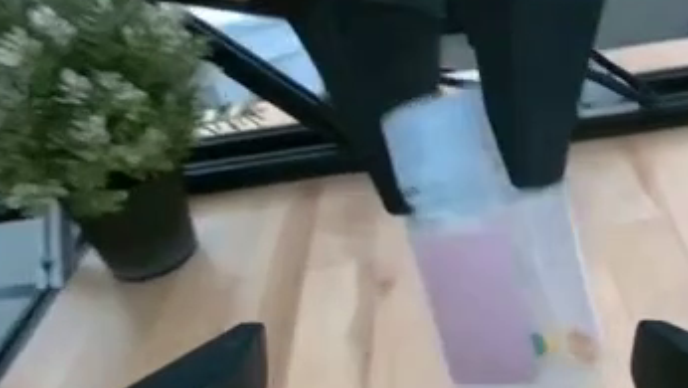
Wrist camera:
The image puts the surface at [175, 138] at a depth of 0.37 m.
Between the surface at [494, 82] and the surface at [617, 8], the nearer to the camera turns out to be the surface at [494, 82].
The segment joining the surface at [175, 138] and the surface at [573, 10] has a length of 0.29 m.
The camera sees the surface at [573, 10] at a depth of 0.11 m.
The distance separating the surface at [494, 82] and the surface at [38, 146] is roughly 0.30 m.
